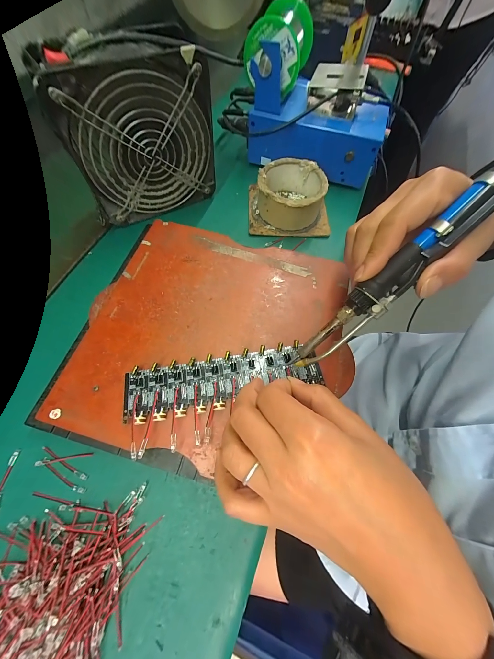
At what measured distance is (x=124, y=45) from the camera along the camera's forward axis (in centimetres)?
20.3

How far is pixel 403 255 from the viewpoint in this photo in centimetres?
16.9

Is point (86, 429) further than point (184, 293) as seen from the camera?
No

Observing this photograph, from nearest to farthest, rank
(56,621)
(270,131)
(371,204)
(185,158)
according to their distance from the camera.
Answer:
(56,621) → (185,158) → (270,131) → (371,204)

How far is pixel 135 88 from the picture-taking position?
21.2 centimetres

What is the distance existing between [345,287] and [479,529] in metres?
0.199

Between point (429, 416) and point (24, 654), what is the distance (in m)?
0.329

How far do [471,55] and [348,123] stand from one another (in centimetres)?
89.8

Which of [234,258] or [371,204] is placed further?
[371,204]

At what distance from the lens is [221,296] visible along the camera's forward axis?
241 mm

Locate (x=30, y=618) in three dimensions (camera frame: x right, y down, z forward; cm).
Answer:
(-14.1, 18.9, 15.5)

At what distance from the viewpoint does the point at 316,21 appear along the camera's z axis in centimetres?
41.3

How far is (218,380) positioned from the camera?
20.2 cm

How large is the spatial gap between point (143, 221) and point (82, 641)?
394 millimetres

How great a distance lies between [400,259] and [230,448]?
17.3 cm

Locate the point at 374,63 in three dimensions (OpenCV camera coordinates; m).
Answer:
(0.271, -0.563, 0.504)

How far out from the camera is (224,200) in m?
0.354

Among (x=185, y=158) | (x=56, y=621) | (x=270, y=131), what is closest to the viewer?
(x=56, y=621)

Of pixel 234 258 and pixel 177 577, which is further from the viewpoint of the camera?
pixel 234 258

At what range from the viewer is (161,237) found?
0.883 feet

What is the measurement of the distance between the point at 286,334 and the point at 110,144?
0.257 m

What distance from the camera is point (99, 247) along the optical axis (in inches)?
12.18

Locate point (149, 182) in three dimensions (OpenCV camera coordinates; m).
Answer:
(-0.117, -0.176, 0.285)
